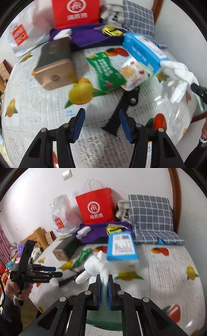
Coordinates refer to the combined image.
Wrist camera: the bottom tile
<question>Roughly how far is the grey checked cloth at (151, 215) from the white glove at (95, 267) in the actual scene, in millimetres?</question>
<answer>427 millimetres</answer>
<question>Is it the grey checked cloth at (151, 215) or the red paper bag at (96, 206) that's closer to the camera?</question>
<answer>The grey checked cloth</answer>
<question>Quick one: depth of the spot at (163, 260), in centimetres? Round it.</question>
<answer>23 centimetres</answer>
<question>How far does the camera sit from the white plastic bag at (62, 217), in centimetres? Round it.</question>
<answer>48 centimetres</answer>
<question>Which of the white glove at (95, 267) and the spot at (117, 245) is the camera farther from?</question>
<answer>The spot at (117, 245)</answer>
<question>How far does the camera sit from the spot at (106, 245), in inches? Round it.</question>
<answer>15 inches</answer>
